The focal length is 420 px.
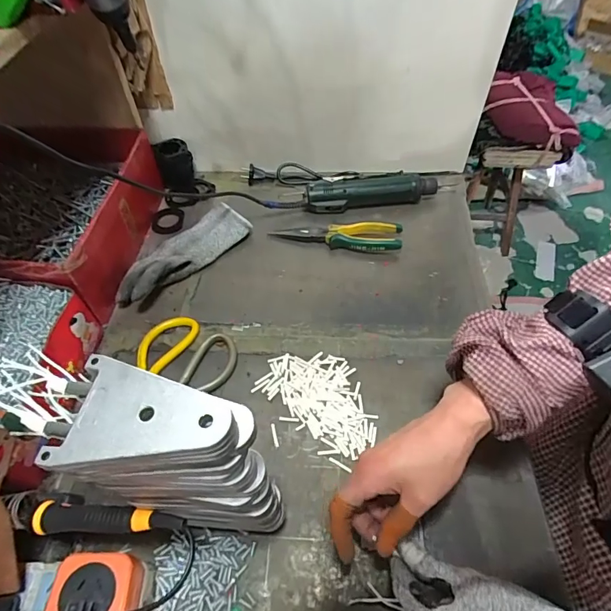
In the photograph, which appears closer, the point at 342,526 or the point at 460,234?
the point at 342,526

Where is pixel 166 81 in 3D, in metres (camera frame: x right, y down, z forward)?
(-0.215, -0.346, 0.656)

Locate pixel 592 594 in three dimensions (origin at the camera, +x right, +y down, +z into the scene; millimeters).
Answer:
(309, 311, 457)

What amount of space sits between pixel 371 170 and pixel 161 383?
60.3 centimetres

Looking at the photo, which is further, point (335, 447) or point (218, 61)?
point (218, 61)

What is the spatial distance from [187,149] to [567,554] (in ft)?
2.582

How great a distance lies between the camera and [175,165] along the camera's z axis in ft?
2.343

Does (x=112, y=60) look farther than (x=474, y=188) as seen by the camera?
No

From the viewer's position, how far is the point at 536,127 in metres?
1.227

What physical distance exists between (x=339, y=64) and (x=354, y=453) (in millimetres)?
545

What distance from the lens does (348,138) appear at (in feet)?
2.390

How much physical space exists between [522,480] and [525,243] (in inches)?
55.02

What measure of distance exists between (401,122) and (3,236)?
2.052ft

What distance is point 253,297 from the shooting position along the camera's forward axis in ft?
1.914

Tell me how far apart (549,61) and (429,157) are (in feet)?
5.671

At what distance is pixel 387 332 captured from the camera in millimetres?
542

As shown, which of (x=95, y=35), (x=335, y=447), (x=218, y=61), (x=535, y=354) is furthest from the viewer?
(x=218, y=61)

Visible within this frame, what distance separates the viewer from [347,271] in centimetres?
61.5

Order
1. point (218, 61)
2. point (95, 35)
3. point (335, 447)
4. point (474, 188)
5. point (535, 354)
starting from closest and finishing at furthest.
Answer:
point (535, 354)
point (335, 447)
point (95, 35)
point (218, 61)
point (474, 188)

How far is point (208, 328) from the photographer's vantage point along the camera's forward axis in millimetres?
553

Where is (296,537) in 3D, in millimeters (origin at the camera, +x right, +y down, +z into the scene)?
(-9, 220, 403)

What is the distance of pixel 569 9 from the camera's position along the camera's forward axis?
7.119 ft

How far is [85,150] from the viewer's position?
0.697 m
